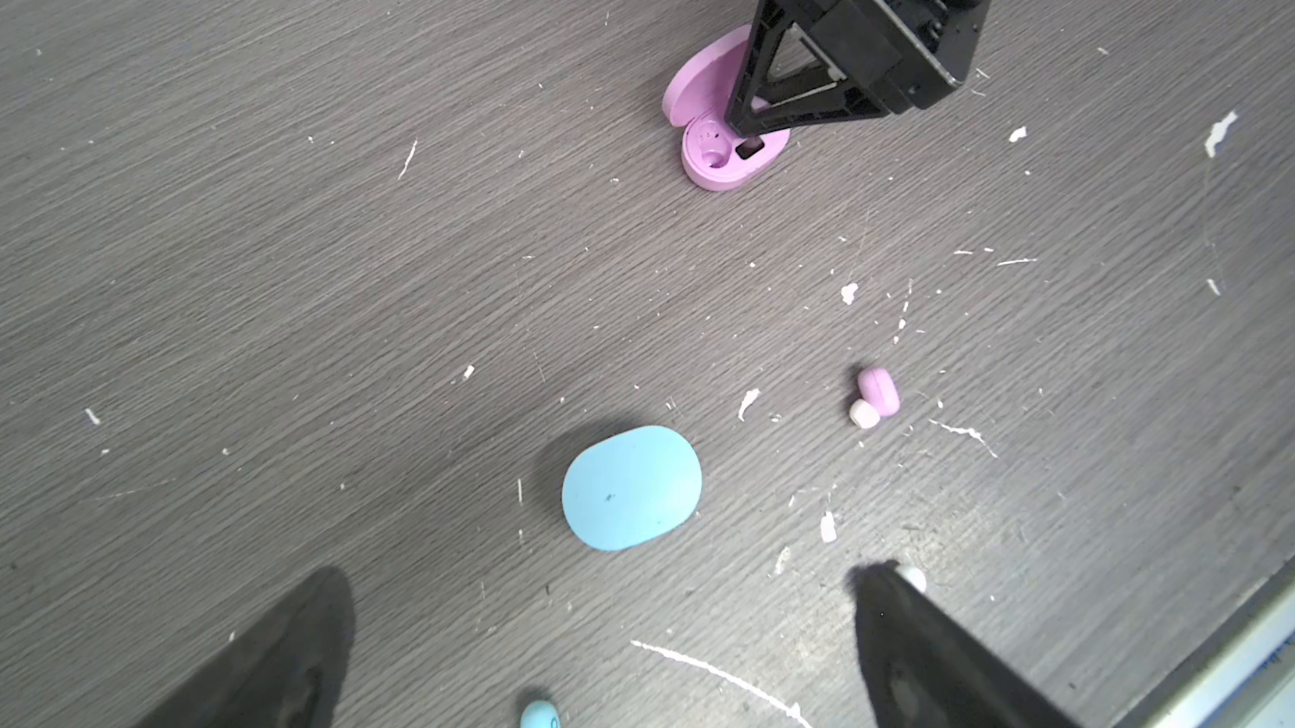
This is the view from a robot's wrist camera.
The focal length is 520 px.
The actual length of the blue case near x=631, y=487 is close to 6 cm.
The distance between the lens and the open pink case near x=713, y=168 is 27 cm.
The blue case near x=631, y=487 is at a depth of 21 cm.
